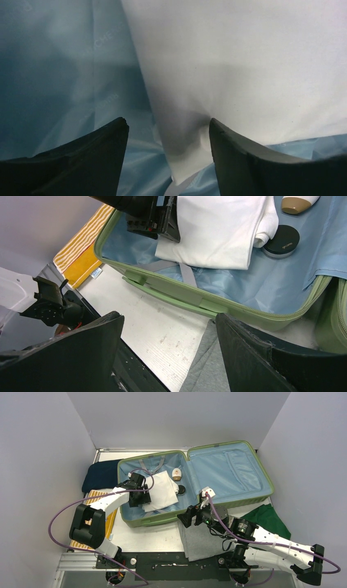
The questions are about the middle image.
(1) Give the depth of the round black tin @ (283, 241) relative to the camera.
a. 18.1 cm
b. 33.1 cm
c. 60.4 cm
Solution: b.
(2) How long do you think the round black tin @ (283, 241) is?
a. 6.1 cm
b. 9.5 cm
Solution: a.
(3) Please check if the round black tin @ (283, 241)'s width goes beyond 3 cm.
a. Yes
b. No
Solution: a.
